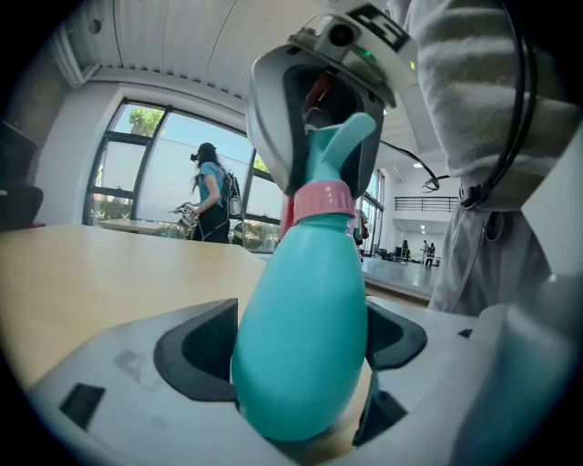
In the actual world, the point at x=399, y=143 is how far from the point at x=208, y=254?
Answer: 3.3 m
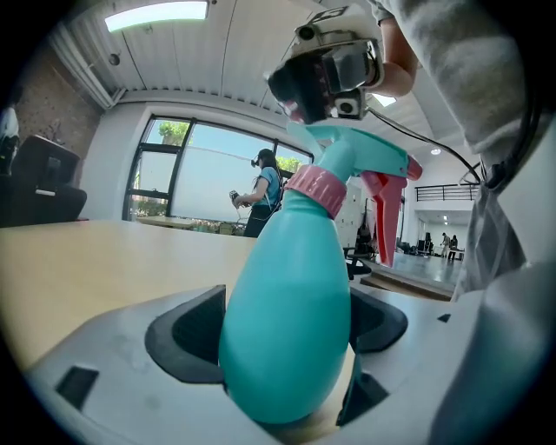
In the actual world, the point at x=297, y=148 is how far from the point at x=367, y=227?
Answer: 2.5 m
